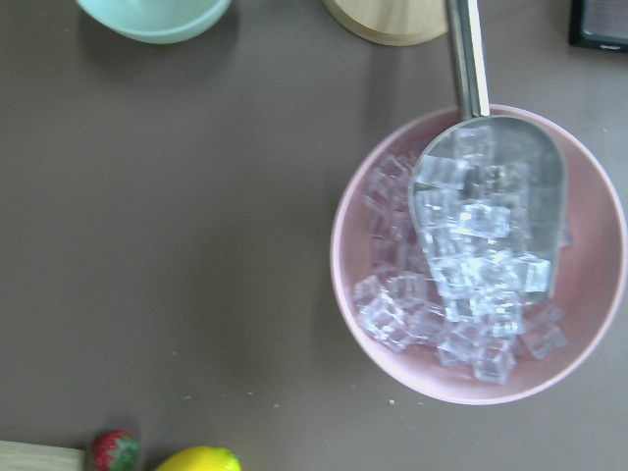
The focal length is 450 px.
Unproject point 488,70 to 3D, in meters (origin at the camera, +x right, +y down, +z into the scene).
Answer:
(0.154, -0.146, 0.403)

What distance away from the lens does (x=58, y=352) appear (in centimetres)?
37.7

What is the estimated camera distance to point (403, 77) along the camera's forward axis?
1.311ft

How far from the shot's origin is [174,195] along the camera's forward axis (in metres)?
0.386

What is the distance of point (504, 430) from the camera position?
39.2 cm

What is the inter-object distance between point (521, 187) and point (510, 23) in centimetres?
18.9

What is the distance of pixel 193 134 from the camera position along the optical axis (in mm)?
389

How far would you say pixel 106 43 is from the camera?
1.273 feet

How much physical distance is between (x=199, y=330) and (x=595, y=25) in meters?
0.433

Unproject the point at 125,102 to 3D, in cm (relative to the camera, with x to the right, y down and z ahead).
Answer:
(-16.2, -11.2, 38.7)

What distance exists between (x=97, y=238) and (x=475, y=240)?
30.1cm

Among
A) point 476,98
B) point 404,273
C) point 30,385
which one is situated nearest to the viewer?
point 476,98

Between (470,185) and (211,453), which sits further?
(211,453)

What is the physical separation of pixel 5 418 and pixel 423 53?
1.546 ft

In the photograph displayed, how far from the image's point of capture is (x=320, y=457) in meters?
0.384

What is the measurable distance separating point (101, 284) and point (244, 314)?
0.402 feet

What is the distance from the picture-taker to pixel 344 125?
395mm

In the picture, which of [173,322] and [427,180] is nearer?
[427,180]

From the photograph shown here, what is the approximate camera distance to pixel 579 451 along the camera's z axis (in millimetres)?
395

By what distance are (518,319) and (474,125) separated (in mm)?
135

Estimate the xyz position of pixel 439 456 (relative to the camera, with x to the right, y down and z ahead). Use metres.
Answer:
(0.106, 0.191, 0.389)

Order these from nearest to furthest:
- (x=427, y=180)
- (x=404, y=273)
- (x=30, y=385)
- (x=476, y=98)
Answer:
(x=476, y=98)
(x=427, y=180)
(x=404, y=273)
(x=30, y=385)

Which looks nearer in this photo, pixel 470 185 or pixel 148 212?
pixel 470 185
